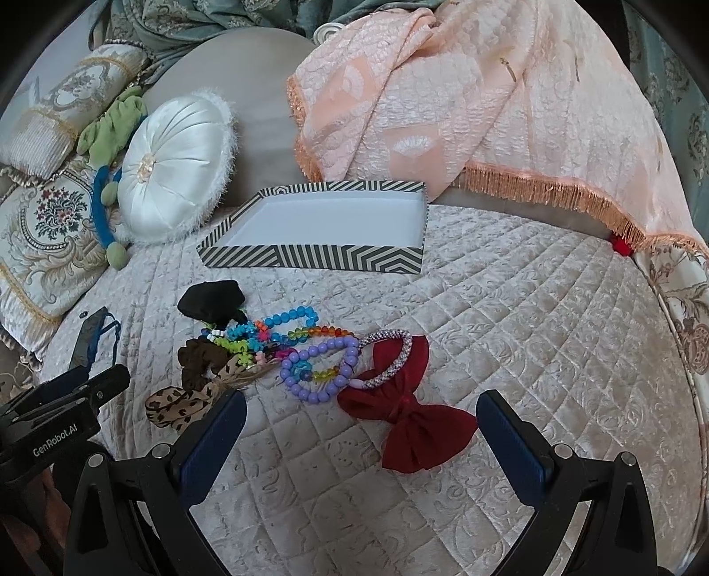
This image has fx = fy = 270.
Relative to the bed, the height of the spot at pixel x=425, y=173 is 65 millimeters.
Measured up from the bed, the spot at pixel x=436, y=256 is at 0 millimeters.
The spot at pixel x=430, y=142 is 120 millimeters above the bed.
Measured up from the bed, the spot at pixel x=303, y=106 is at 199 millimeters.
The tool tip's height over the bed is 79 millimeters.
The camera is 196 millimeters above the bed.
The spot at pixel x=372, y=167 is 67 millimeters above the bed.
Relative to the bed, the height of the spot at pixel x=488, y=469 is 0 millimeters.
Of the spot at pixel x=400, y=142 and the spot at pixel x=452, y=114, the spot at pixel x=400, y=142 is lower.
